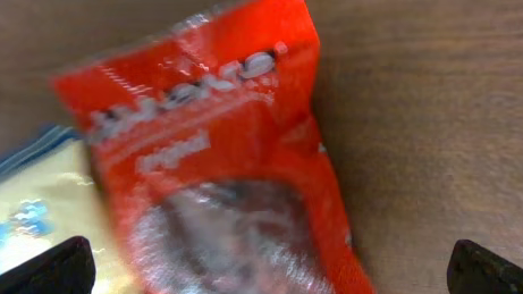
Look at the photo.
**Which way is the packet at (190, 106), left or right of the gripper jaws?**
It's left for the packet at (190, 106).

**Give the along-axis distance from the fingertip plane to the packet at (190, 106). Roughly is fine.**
Looks like 6 cm.

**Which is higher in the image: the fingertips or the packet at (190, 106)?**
The packet at (190, 106) is higher in the image.

